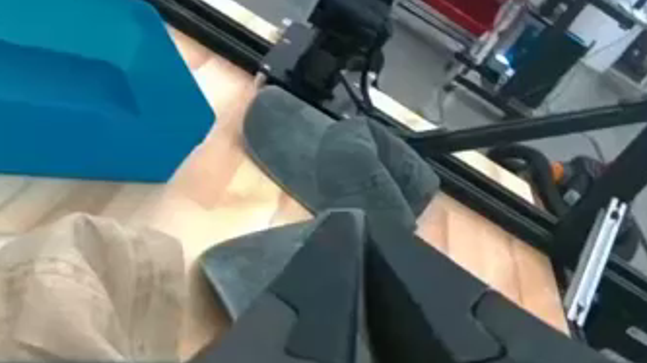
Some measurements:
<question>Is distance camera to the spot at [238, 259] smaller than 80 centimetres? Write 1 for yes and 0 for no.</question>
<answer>1</answer>
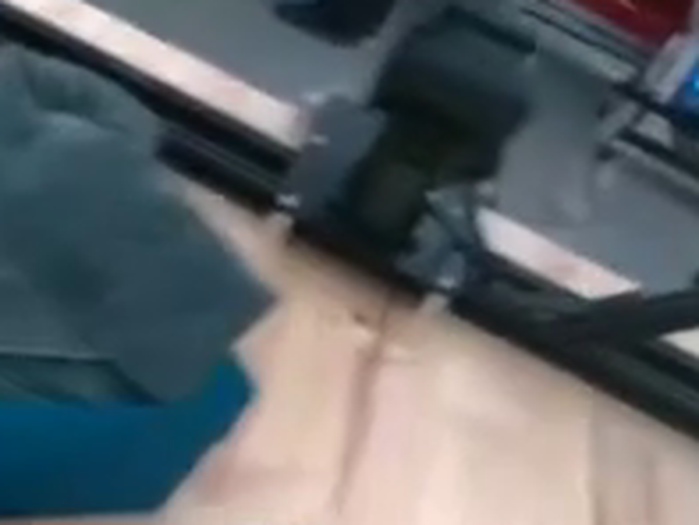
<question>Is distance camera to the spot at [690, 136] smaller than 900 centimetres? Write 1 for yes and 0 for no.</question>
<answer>1</answer>
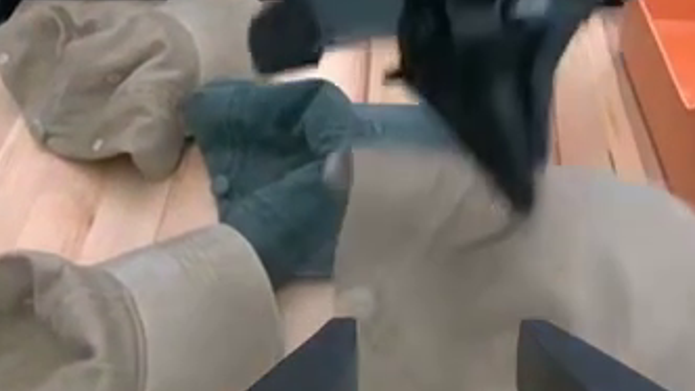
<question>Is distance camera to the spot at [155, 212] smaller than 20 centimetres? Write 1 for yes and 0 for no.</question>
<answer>0</answer>
